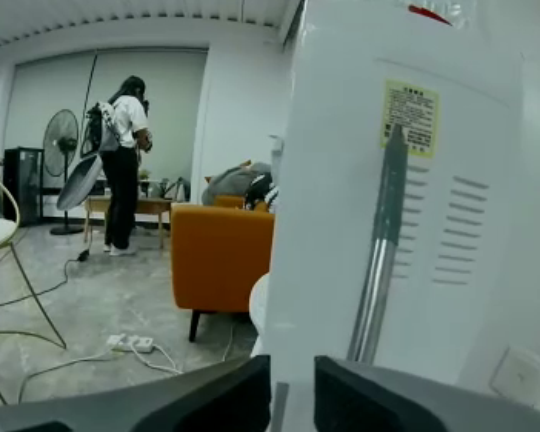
> Pixel (462, 285) — depth?
8.2 inches
> What's the camera's distance to the sofa @ (219, 249)?
32.7 inches
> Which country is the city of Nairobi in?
Kenya
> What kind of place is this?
An indoor room with a grey floor
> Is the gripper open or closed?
The gripper is slightly open.
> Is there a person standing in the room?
Yes, there is.
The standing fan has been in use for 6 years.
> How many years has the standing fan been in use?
The standing fan has been in use for 6 years.
